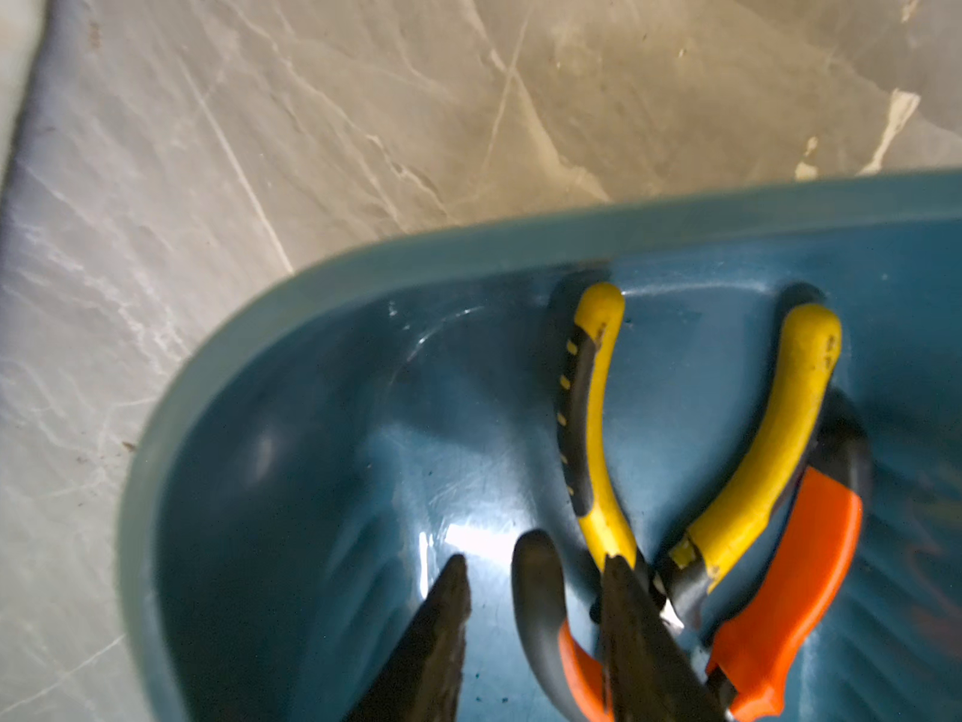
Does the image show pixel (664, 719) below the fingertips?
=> yes
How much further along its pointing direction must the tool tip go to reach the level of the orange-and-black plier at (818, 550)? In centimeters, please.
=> 1.8 cm
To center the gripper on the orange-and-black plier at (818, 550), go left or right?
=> right
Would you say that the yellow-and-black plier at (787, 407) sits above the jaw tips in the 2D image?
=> yes
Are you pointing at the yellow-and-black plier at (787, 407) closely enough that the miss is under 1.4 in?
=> no
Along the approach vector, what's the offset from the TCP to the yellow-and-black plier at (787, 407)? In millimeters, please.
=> 30 mm
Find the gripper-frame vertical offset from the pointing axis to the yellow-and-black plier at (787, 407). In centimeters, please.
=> 2.5 cm up
